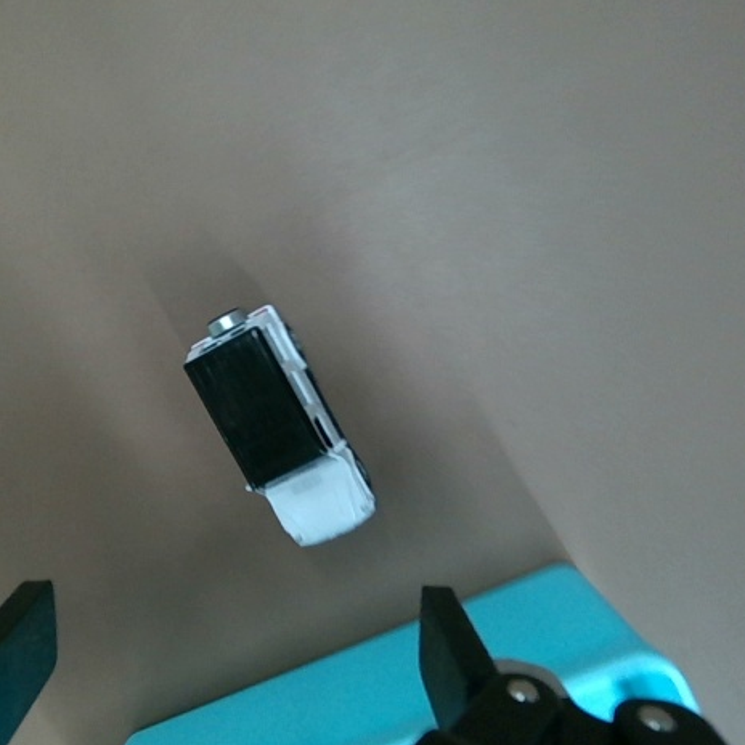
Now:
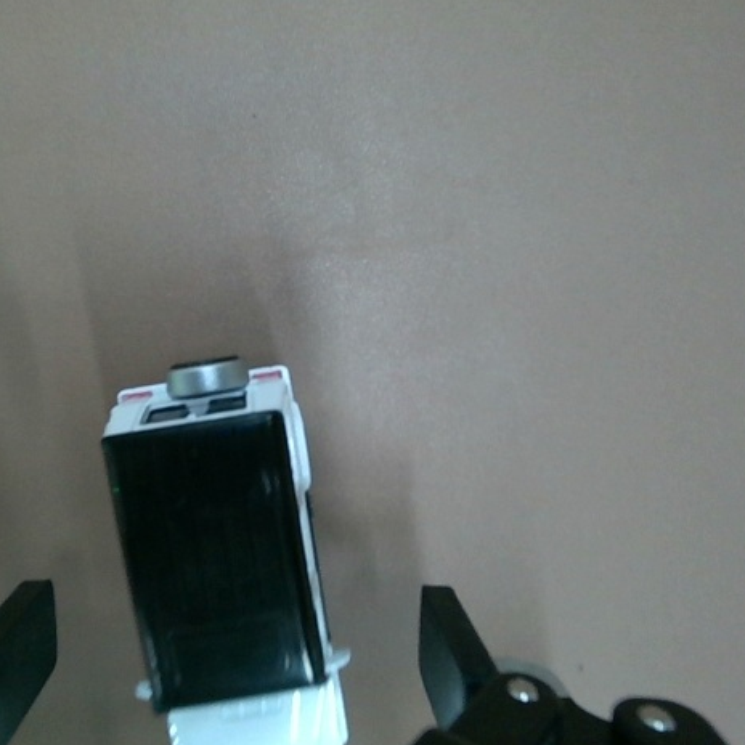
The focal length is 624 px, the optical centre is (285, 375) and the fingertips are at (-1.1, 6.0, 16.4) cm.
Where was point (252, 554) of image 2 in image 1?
[265, 396]
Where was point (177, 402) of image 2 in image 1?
[215, 340]
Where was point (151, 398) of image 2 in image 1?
[205, 342]
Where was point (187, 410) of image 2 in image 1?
[218, 341]
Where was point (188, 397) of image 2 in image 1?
[219, 335]
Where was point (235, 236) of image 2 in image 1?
[254, 229]
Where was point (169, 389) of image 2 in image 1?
[210, 335]
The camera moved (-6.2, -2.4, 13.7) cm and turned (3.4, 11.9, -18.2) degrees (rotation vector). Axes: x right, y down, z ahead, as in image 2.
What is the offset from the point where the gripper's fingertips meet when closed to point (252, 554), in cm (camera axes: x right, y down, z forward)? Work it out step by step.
In image 1: (265, 396)
Lens distortion: small
With the camera's turn undone = (265, 396) rotated by (-3.4, -11.9, 18.2) degrees = (123, 405)
Disparity in y = 405 − 554 = -149 px
Pixels from centre = 405 − 375 = 30 px
Depth = (focal length × move down − pixels from centre × move ahead) / disparity = (624 × (-2.4) − 30 × 13.7) / (-149) = (-1497.6 − 411) / (-149) = -1908.6 / (-149) = 12.8 cm
Right of the camera = (x − centre x) × depth / focal length = (252 − 285) × 12.8 / 624 = -0.7 cm
Down from the camera = (y − centre y) × depth / focal length = (554 − 375) × 12.8 / 624 = 3.7 cm
Offset = (right, down, depth) − fingertips = (-0.7, 3.7, 12.8) − (-1.1, 6.0, 16.4) = (0.4, -2.3, -3.6) cm
If I closed now, would that point be between the fingertips? no
